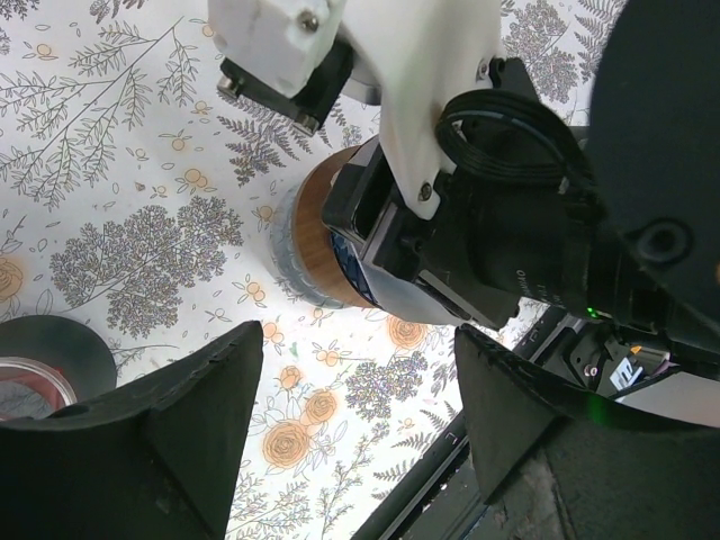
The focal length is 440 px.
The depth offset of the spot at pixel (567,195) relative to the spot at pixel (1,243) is -16.3 cm.
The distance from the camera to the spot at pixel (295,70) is 9.1 cm.
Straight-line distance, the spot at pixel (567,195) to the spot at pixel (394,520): 39.5 cm.
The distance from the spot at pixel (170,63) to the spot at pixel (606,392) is 55.5 cm.
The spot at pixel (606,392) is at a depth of 51.4 cm.
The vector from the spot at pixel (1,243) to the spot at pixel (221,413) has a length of 27.3 cm.
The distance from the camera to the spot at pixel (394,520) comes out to 41.8 cm.
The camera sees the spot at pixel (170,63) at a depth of 31.5 cm.
